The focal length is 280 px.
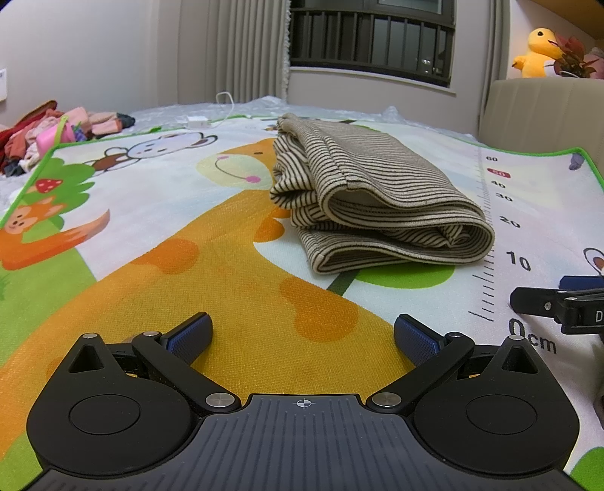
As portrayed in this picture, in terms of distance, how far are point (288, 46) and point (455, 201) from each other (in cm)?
222.9

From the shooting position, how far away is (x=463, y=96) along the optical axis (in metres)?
1.617

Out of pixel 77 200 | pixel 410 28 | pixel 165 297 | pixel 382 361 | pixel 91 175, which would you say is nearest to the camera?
pixel 382 361

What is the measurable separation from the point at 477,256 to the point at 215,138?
493mm

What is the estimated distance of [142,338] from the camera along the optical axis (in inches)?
3.39

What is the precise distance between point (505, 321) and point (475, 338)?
0.036 metres

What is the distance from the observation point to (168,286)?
0.168 metres

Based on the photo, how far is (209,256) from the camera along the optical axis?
0.198m

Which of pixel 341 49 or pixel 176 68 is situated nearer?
pixel 176 68

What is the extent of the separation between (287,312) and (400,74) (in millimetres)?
2266

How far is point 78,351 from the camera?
0.220 ft

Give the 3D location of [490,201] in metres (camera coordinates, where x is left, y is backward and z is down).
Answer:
(-0.266, -0.336, -0.070)

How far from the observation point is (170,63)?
1538 mm

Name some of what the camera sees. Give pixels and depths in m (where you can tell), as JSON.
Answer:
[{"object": "cartoon play mat", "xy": [150, 234], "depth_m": 0.217}, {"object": "beige headboard", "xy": [544, 113]}, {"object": "yellow plush duck", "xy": [535, 52]}]

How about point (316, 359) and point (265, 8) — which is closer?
point (316, 359)

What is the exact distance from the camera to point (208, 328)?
0.133 metres

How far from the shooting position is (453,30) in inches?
55.47

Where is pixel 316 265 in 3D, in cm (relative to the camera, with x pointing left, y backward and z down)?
(-0.8, -18.2, 1.0)
